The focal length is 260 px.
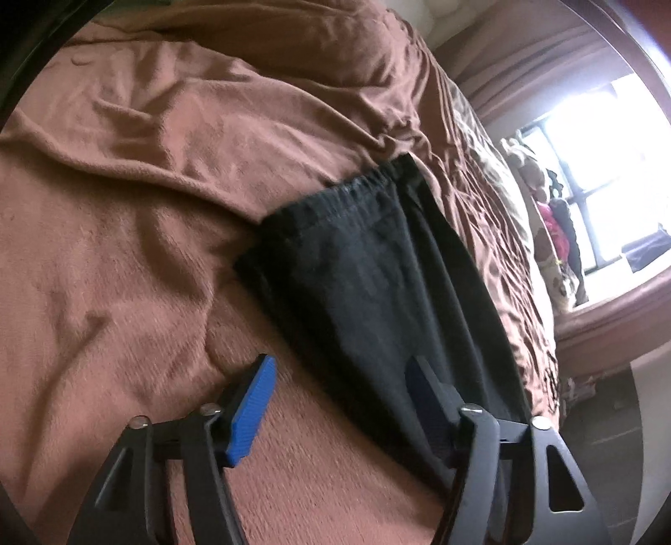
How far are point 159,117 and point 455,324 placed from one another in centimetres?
28.5

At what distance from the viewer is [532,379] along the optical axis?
40.4 cm

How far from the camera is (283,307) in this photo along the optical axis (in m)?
0.12

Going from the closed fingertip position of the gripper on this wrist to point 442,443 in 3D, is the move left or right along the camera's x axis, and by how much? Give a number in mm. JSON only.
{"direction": "right", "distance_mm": 33}

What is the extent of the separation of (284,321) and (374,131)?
251 millimetres

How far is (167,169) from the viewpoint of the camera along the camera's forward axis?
10.4cm

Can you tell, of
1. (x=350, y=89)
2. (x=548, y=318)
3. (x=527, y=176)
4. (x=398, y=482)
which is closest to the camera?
(x=398, y=482)

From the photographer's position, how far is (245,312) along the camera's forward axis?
114 mm

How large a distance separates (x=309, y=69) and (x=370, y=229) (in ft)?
0.64

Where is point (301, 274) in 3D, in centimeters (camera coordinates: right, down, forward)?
(-1.8, -0.8, 13.0)

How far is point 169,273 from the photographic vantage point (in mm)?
95

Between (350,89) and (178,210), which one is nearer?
(178,210)

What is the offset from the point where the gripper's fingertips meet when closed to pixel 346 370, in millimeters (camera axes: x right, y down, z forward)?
(5, 7, 0)

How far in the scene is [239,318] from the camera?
112 mm

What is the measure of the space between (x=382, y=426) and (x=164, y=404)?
11.7 cm

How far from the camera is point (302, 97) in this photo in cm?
18.7

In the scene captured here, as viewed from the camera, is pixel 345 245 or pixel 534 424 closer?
pixel 534 424

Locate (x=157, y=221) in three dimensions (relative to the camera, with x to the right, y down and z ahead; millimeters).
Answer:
(-84, -33, 96)

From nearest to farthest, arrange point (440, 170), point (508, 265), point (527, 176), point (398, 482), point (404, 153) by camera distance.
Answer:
point (398, 482), point (404, 153), point (440, 170), point (508, 265), point (527, 176)

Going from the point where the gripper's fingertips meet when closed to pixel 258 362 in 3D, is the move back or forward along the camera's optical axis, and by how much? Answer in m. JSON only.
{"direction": "back", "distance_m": 0.031}

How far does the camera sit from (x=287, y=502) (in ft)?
0.30

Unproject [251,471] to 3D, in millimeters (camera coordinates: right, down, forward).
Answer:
(-37, 79, 88)

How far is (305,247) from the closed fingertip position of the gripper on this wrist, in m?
0.06

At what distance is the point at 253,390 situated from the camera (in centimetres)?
8.1

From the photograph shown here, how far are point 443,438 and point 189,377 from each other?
0.309 ft

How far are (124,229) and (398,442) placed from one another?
0.620 feet

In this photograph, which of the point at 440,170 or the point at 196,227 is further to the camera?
the point at 440,170
